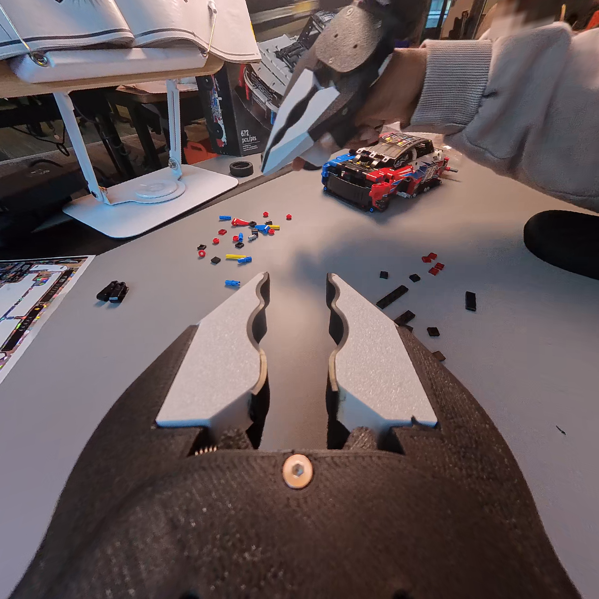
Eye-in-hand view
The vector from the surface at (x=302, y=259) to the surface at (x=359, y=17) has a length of 8.5 inches.
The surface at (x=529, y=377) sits 7.5 inches from the camera.
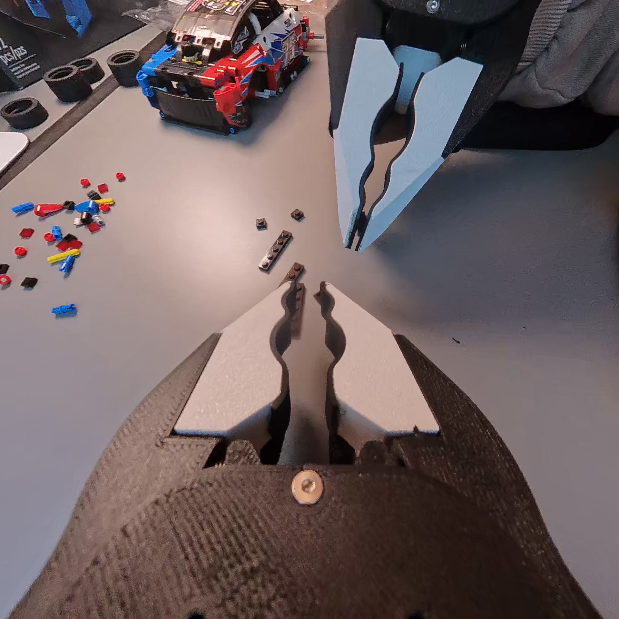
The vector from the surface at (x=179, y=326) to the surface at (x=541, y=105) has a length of 13.6 inches.
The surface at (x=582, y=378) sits 6.0 inches from the camera.
